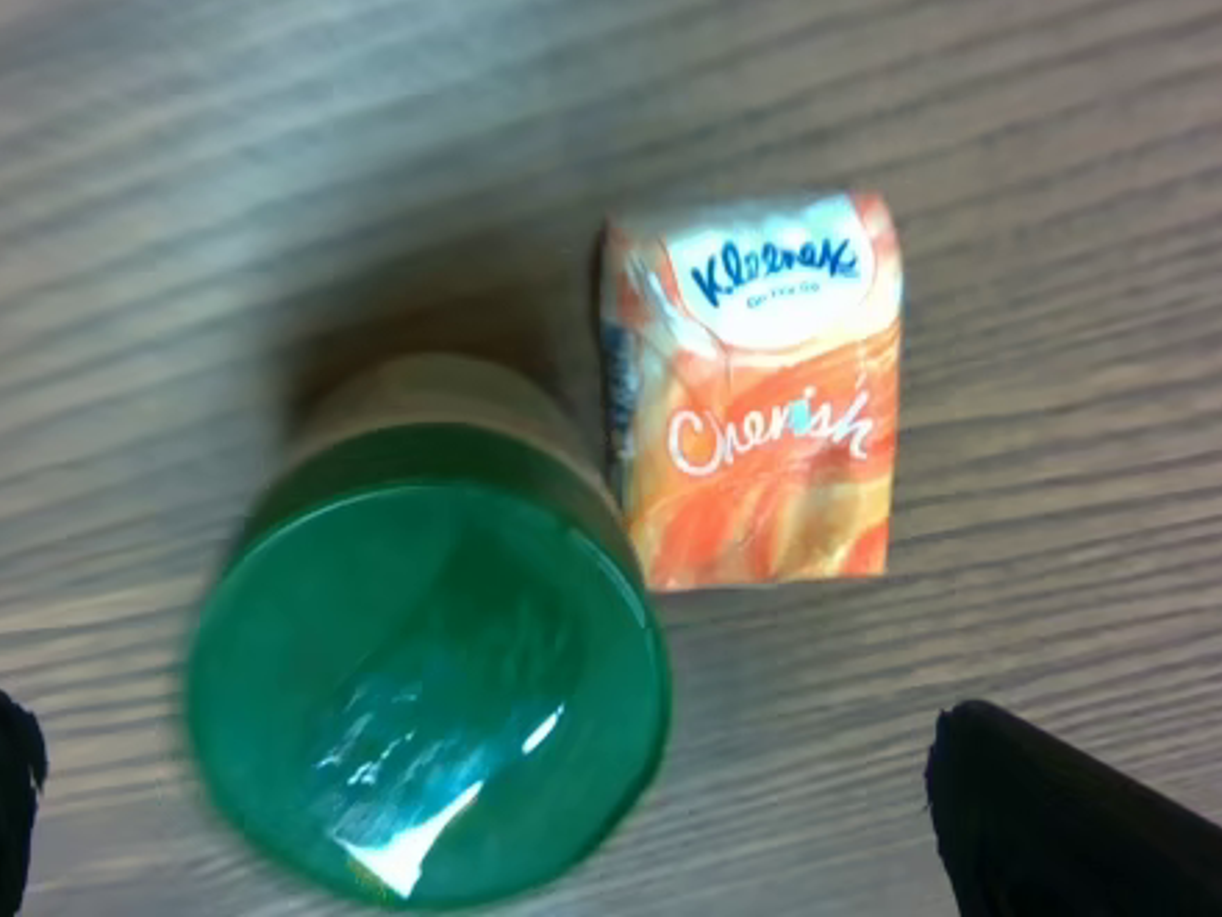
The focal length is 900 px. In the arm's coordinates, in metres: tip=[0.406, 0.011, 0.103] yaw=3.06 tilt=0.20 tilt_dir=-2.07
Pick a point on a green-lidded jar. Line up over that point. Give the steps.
Green-lidded jar: at (429, 690)
Going straight down, the gripper lands at: (489, 646)
Gap right in the image ≈ -0.007 m
Gap up in the image ≈ -0.007 m
Image right, in the arm's axes = (cos(yaw), sin(yaw)) = (cos(3.06), sin(3.06)) = (-0.997, 0.082)
Image up, in the arm's axes = (-sin(yaw), cos(yaw)) = (-0.082, -0.997)
Move = gap right * image right + gap up * image up = -0.007 * (-0.997, 0.082) + (-0.007) * (-0.082, -0.997) = (0.008, 0.006) m
New position = tip + move = (0.406, 0.011) + (0.008, 0.006) = (0.414, 0.017) m
Distance to move = sqrt(0.008^2 + 0.006^2) = 0.010 m
Lined up to begin with (within 0.02 m)? 0.010 < 0.02, so yes
